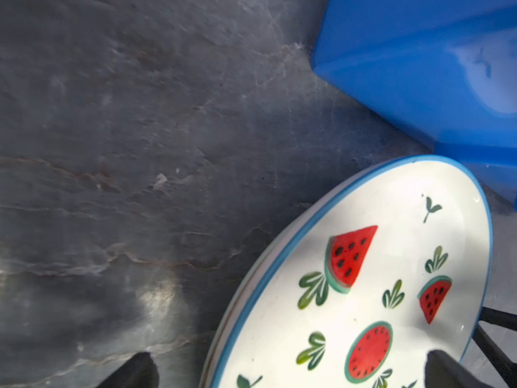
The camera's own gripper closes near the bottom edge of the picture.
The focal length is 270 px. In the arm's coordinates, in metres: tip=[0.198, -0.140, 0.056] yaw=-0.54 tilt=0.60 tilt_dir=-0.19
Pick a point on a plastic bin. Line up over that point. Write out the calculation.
Plastic bin: pixel (452, 72)
Going straight down, the gripper lands at: (253, 334)
Error right in the image ≈ 0.044 m
Error up in the image ≈ 0.090 m
Image right, in the arm's axes = (cos(yaw), sin(yaw)) = (cos(-0.54), sin(-0.54)) = (0.858, -0.514)
Image up, in the arm's axes = (-sin(yaw), cos(yaw)) = (0.514, 0.858)
Move = error right · image right + error up · image up = 0.044 · (0.858, -0.514) + 0.090 · (0.514, 0.858) = (0.084, 0.055) m
Target = tip + move = (0.198, -0.140) + (0.084, 0.055) = (0.282, -0.085) m
Length of the move = √(0.084² + 0.055²) = 0.100 m
Lined up already (within 0.02 m)? 0.100 ≥ 0.02, so no
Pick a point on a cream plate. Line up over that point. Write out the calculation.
Cream plate: pixel (366, 289)
Going straight down, the gripper lands at: (253, 334)
Error right in the image ≈ 0.067 m
Error up in the image ≈ -0.002 m
Image right, in the arm's axes = (cos(yaw), sin(yaw)) = (cos(-0.54), sin(-0.54)) = (0.858, -0.514)
Image up, in the arm's axes = (-sin(yaw), cos(yaw)) = (0.514, 0.858)
Move = error right · image right + error up · image up = 0.067 · (0.858, -0.514) + (-0.002) · (0.514, 0.858) = (0.056, -0.036) m
Target = tip + move = (0.198, -0.140) + (0.056, -0.036) = (0.254, -0.176) m
Length of the move = √(0.056² + (-0.036)²) = 0.067 m
Lined up already (within 0.02 m)? 0.067 ≥ 0.02, so no
